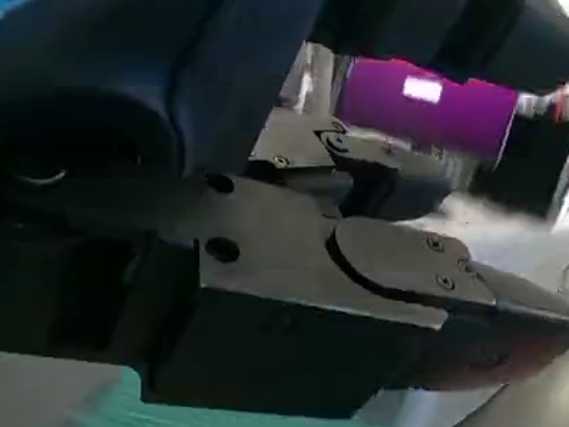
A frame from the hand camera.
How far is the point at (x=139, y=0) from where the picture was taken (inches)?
It's about 2.3 in away.
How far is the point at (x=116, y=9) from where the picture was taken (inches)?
It's about 2.2 in away.
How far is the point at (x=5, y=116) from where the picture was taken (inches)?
It's about 2.2 in away.
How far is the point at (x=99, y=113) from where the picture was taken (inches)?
It's about 2.5 in away.
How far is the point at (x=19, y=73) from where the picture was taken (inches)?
It's about 2.2 in away.
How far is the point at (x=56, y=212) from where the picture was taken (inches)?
It's about 2.3 in away.
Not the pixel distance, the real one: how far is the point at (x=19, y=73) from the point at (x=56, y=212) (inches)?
About 0.5 in apart.
